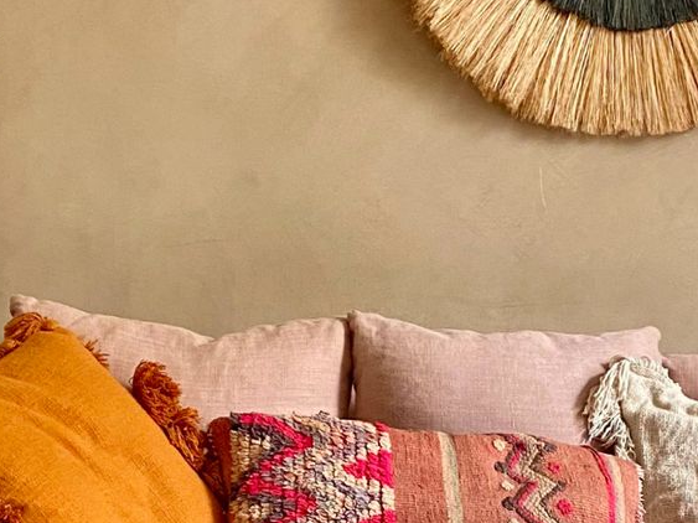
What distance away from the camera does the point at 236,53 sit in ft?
8.33

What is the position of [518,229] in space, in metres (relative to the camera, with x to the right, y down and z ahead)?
(0.32, -0.06, 2.62)

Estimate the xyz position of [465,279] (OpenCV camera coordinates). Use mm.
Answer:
(218, 33, 2612)

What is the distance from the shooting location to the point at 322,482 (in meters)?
1.97

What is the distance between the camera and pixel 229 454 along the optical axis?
2021 millimetres

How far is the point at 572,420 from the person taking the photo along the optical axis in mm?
2217

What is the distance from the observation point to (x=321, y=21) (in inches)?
100

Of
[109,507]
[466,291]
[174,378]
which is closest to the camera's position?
[109,507]

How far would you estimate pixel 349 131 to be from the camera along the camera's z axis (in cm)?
257

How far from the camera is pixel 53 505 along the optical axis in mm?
1733

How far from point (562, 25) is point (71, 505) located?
4.36ft

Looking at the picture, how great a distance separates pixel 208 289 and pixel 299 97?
0.40 meters

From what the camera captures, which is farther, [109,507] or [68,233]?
[68,233]

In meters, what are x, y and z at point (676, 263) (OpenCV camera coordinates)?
(0.61, 0.00, 2.65)

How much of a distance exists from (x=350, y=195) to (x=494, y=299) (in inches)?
13.2

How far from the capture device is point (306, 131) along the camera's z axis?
101 inches

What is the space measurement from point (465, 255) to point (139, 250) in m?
0.62

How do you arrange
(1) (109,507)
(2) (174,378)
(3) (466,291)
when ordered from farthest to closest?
1. (3) (466,291)
2. (2) (174,378)
3. (1) (109,507)

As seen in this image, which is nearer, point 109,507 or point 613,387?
point 109,507

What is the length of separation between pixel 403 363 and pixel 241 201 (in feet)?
1.71

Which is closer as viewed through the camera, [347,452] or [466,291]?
[347,452]

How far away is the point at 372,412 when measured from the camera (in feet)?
7.33

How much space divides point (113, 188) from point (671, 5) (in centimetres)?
108
